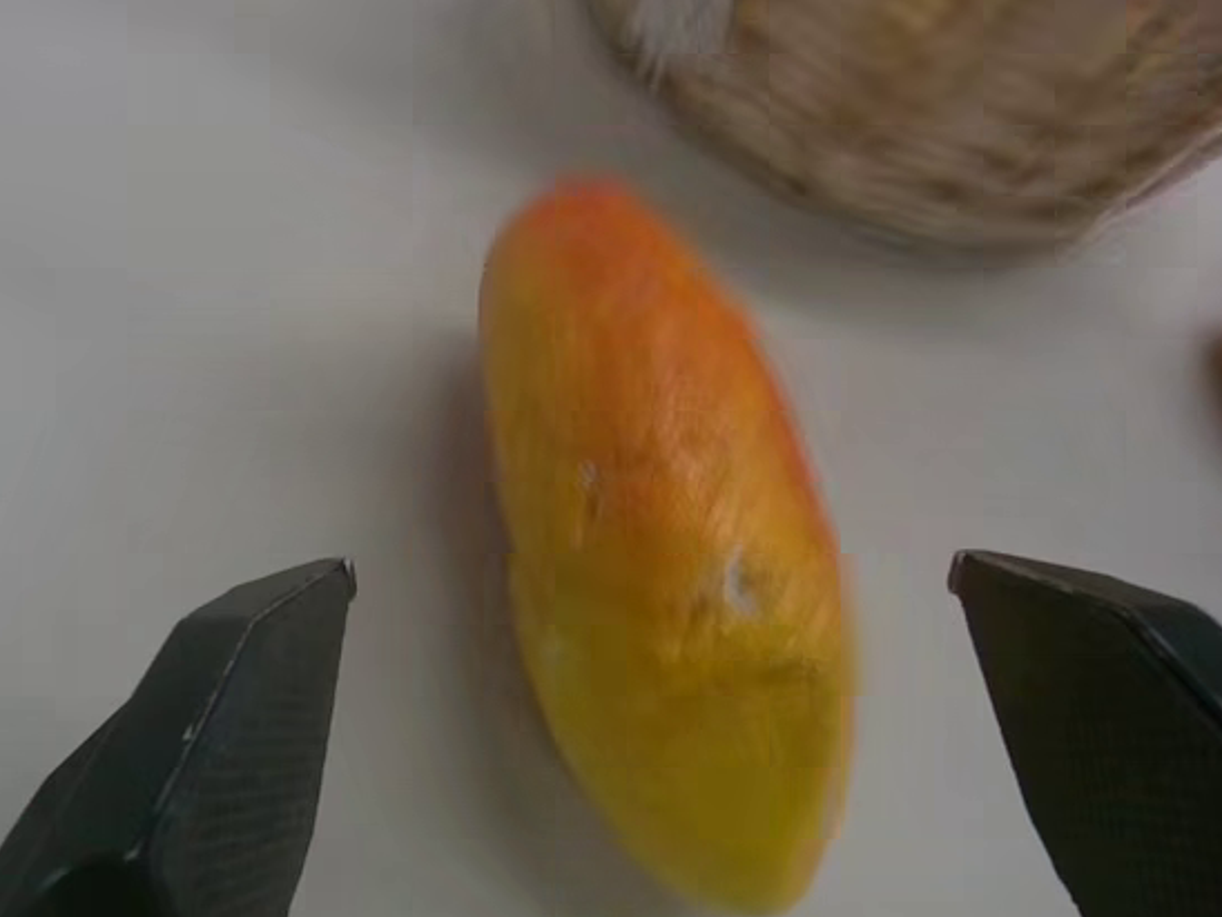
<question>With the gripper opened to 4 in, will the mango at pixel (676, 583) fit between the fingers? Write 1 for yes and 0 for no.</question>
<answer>1</answer>
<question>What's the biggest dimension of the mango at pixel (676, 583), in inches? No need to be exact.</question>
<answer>4 in</answer>
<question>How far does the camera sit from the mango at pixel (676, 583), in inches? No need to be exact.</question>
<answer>4 in</answer>
